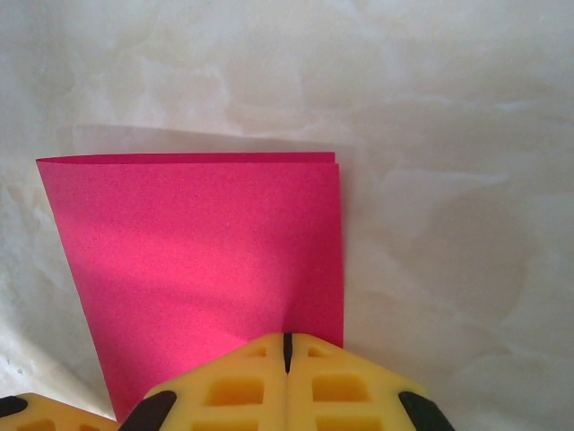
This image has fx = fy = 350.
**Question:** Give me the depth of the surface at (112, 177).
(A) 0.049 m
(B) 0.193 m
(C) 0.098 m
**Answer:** C

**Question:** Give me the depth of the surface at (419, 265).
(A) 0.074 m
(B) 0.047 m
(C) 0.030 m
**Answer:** A

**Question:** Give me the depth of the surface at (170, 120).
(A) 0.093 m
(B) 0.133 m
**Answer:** A

